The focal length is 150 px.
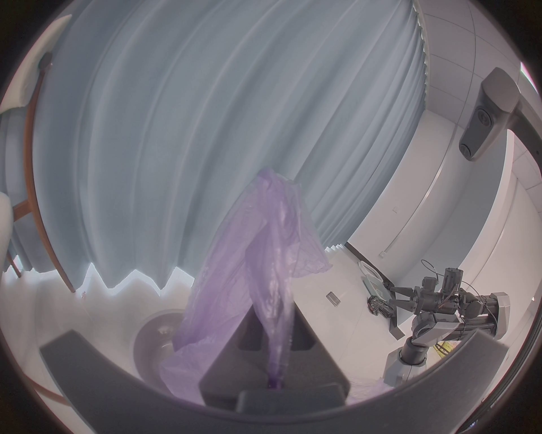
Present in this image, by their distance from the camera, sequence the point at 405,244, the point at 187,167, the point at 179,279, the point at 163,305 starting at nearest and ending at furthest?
1. the point at 187,167
2. the point at 163,305
3. the point at 179,279
4. the point at 405,244

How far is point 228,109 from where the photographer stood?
338 millimetres

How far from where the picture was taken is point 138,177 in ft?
0.92

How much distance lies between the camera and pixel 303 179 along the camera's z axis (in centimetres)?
66.6

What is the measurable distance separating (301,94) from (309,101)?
36mm

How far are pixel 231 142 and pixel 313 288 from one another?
3.522 ft

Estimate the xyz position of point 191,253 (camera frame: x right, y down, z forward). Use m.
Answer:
(-0.299, 0.134, 0.502)

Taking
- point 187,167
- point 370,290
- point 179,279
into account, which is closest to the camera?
point 187,167

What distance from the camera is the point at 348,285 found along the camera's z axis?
1240 millimetres

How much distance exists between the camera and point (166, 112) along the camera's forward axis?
9.18 inches

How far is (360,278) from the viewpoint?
1.47 meters

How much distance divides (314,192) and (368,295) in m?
1.31

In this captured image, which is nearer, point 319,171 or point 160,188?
point 160,188

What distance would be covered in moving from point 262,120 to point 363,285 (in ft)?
5.80

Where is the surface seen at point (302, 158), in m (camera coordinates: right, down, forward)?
(0.113, -0.214, 0.509)

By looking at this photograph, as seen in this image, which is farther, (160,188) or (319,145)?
(319,145)

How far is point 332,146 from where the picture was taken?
1.997 ft

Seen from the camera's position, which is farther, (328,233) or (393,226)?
(393,226)

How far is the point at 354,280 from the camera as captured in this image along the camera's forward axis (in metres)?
1.36

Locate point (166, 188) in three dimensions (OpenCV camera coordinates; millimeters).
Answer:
(-241, -67, 288)

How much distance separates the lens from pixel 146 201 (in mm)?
301

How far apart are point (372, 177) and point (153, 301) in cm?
176.7

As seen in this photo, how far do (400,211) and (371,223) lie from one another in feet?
1.54
